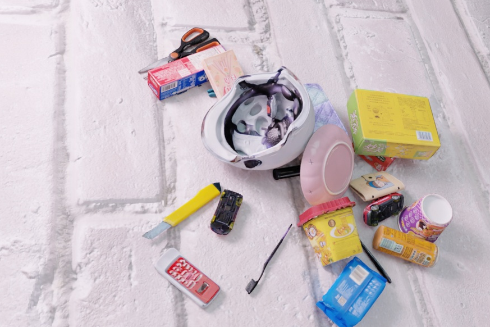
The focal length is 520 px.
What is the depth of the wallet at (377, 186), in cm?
124.2
